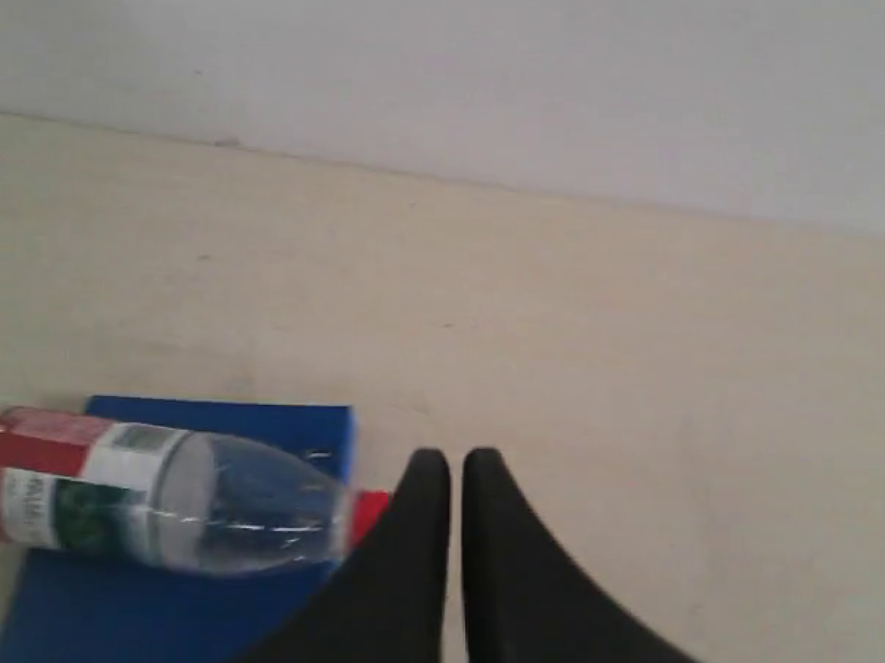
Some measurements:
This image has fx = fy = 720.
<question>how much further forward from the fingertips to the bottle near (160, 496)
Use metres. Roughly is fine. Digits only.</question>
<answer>0.17</answer>
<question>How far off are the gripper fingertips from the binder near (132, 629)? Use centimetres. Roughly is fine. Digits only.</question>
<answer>29</answer>
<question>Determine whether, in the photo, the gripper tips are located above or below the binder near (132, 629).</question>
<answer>above</answer>
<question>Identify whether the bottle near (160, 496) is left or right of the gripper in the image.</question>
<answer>left</answer>
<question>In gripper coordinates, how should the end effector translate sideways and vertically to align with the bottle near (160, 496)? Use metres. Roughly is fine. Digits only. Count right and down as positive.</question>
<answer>-0.13, 0.11</answer>
